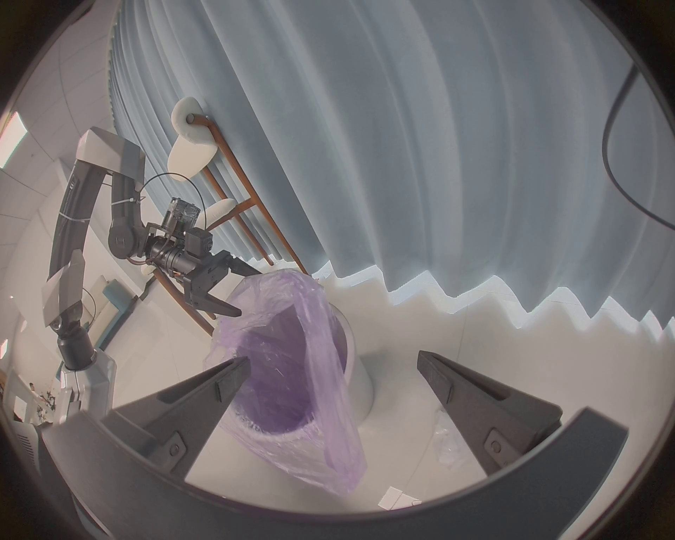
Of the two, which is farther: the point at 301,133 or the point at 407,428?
the point at 301,133

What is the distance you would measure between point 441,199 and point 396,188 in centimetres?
10.0

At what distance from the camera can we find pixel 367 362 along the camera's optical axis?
427 millimetres

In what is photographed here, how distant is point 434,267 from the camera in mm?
455

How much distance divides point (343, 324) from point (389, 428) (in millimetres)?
270

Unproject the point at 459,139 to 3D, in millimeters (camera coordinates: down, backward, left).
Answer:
(-187, -197, -177)

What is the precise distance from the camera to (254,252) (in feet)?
3.274

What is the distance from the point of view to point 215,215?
1.521 ft

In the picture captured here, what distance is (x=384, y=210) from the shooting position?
0.378 meters

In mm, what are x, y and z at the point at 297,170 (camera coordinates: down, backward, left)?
(-253, -428, 100)

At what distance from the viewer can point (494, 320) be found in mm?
354

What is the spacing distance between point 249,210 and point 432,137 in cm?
75.2

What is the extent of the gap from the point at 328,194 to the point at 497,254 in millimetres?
469

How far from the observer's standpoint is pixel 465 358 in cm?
33.1

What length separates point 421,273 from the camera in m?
0.526

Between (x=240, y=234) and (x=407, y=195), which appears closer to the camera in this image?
(x=407, y=195)

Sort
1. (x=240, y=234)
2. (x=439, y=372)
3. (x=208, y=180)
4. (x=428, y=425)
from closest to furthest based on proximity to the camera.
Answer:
(x=439, y=372), (x=428, y=425), (x=208, y=180), (x=240, y=234)

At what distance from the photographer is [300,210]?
2.006 feet

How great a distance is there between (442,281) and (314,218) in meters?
0.390

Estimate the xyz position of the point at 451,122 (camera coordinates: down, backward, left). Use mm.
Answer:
(-207, -186, -161)

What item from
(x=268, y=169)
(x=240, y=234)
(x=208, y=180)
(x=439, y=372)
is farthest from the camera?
(x=240, y=234)

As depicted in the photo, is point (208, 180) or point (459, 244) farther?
point (208, 180)

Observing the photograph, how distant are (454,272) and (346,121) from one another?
0.378 metres
